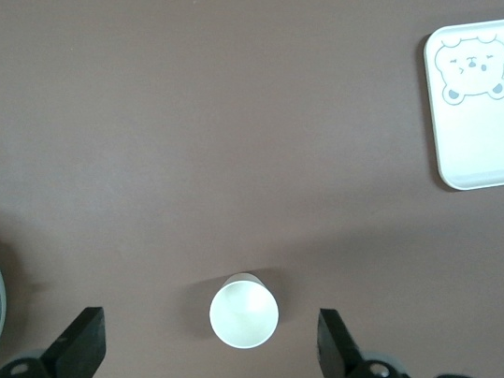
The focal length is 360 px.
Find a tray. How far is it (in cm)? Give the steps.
Pixel: (477, 61)
Opposite edges: (475, 24), (495, 185)
Apparent size = √((495 - 475)² + (185 - 24)²) = 162 px
True size ≈ 22.3 cm
Distance from the camera = focal length × true size / apparent size = 360 × 22.3 / 162 = 49.6 cm
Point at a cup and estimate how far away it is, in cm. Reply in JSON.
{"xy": [244, 329], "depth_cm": 43.5}
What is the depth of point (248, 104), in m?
0.49
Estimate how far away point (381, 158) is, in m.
0.49
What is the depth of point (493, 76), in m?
0.49
